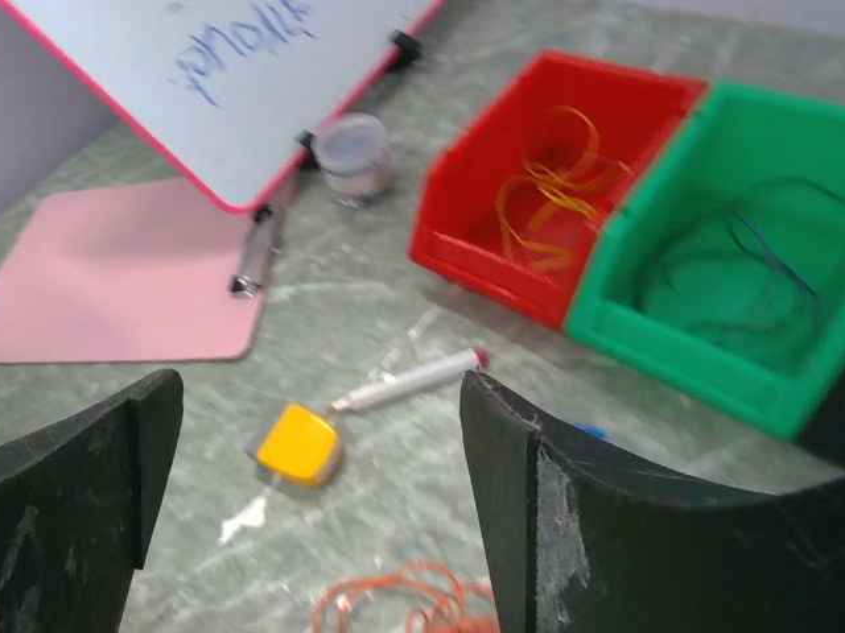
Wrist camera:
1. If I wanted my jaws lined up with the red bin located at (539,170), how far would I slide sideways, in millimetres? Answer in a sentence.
To line the gripper up with the red bin located at (539,170), it needs to move 162 mm right.
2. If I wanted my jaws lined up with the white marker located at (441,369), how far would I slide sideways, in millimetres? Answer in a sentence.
To line the gripper up with the white marker located at (441,369), it needs to move 70 mm right.
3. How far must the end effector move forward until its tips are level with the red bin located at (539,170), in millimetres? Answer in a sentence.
Along the tool axis, the red bin located at (539,170) sits beyond the tool tip by 301 mm.
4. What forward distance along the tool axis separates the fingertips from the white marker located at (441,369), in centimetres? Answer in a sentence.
Along where the gripper points, the separation between its tips and the white marker located at (441,369) is 13.1 cm.
